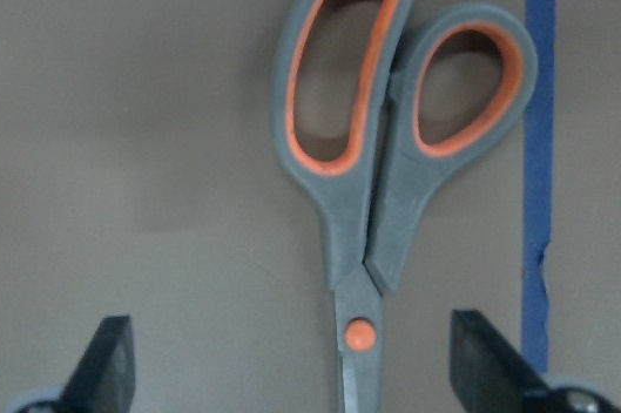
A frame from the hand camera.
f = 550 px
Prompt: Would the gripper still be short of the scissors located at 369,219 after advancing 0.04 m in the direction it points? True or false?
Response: False.

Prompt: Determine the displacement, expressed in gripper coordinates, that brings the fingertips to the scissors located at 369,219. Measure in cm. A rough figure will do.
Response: Right by 3 cm, up by 3 cm, forward by 2 cm.

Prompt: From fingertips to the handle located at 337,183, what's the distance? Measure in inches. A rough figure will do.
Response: 2 in.

